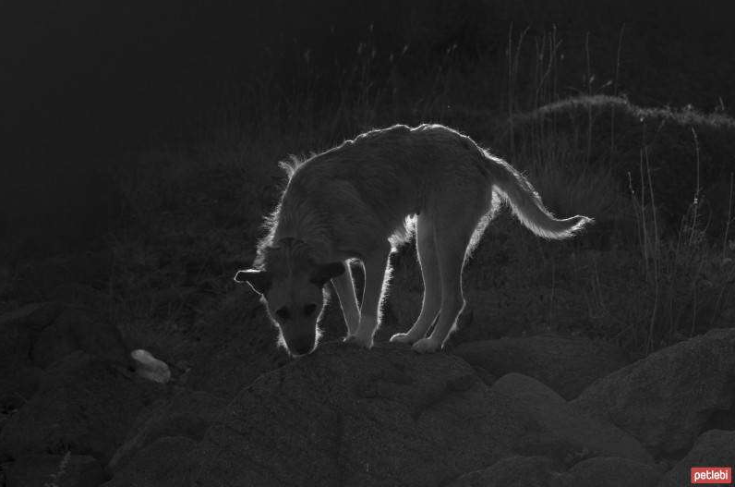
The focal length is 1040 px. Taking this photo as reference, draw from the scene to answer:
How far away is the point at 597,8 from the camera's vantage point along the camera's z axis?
1925 cm

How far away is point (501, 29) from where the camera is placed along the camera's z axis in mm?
18158

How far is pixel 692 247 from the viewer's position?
10.9 metres

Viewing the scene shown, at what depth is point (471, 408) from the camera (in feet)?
20.6

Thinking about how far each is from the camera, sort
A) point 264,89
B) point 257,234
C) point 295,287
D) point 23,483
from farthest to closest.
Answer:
point 264,89 → point 257,234 → point 23,483 → point 295,287

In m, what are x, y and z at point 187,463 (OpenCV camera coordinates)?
(-1.06, 1.30, 6.14)

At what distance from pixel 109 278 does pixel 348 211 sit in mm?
6162

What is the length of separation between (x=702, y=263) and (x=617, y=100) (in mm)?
5733

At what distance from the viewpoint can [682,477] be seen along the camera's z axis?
538 centimetres

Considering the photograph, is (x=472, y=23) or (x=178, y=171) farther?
(x=472, y=23)

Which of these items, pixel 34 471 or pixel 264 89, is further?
pixel 264 89

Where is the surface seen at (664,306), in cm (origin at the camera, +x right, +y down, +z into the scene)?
(253, 54, 887)

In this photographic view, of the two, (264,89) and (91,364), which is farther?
(264,89)

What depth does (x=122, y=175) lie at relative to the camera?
570 inches

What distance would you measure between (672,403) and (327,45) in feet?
38.3

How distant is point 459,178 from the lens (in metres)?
6.82

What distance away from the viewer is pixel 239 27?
16873 millimetres

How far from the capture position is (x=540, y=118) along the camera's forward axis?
44.4ft

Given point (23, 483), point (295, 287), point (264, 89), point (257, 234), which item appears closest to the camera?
point (295, 287)

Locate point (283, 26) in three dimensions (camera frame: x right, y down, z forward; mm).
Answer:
(-1407, -3613, 17311)

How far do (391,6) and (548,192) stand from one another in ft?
24.1

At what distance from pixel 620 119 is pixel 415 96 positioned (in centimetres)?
373

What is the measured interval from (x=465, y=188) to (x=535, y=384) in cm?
147
